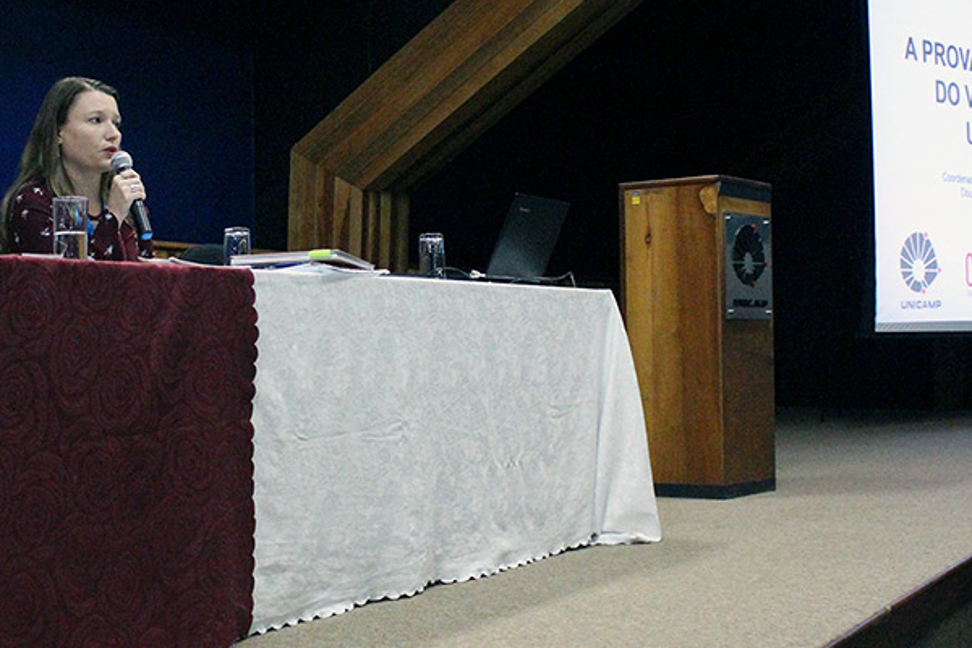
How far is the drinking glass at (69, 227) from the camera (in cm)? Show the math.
Edge pixels: (71, 195), (71, 259)
Actual size ≈ 8.5 cm
Size in pixels = 259 - 195 = 64 px
Focal length ≈ 1250 px
Distance from the camera = focal length * actual size / size in pixels = 1250 * 8.5 / 64 = 166.0 cm
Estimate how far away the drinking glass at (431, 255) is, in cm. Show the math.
Edge pixels: (432, 232), (431, 277)
Actual size ≈ 9.0 cm
Size in pixels = sqrt((432 - 431)^2 + (277 - 232)^2) = 45 px
Distance from the camera = focal length * actual size / size in pixels = 1250 * 9.0 / 45 = 250.0 cm
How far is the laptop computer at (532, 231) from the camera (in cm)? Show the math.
Edge pixels: (544, 197), (512, 280)
Actual size ≈ 20.8 cm
Size in pixels = sqrt((544 - 512)^2 + (280 - 197)^2) = 89 px
Distance from the camera = focal length * actual size / size in pixels = 1250 * 20.8 / 89 = 292.1 cm
